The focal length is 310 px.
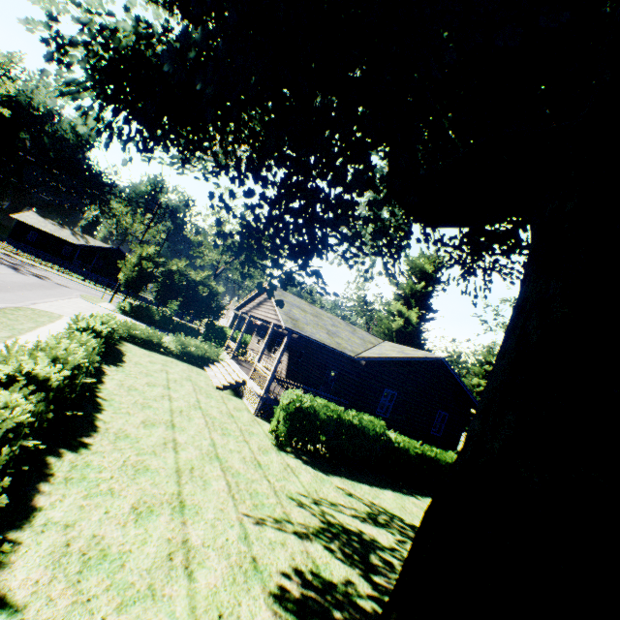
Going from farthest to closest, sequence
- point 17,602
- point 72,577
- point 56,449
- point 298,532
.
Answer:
point 298,532, point 56,449, point 72,577, point 17,602

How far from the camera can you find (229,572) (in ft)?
17.5

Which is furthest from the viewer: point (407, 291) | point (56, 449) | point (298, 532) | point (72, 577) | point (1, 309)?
point (407, 291)

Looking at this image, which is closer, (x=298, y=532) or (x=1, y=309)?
(x=298, y=532)

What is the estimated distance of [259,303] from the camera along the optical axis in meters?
21.3

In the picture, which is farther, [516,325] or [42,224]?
[42,224]

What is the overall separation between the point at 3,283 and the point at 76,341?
52.4 feet

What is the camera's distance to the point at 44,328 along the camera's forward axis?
46.1ft

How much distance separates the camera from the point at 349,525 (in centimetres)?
854

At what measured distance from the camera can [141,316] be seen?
1210 inches

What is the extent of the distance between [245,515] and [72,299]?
25.7 meters

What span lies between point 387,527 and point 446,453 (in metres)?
8.12

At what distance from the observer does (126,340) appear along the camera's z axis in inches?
751

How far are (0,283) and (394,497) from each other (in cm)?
2604

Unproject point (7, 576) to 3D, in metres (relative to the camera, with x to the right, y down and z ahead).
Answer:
(-3.76, 3.31, 3.85)

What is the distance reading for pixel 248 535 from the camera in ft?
21.1

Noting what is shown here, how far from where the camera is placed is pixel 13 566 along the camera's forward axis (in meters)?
3.99

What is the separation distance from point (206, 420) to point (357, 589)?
744 centimetres

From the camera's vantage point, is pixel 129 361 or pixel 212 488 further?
pixel 129 361

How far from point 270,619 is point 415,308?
1313 inches

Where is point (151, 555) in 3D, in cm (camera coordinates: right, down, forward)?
(-255, 396, 500)

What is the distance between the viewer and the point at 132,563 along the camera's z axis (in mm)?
4727

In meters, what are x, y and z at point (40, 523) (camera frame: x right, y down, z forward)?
(-4.12, 3.26, 4.73)
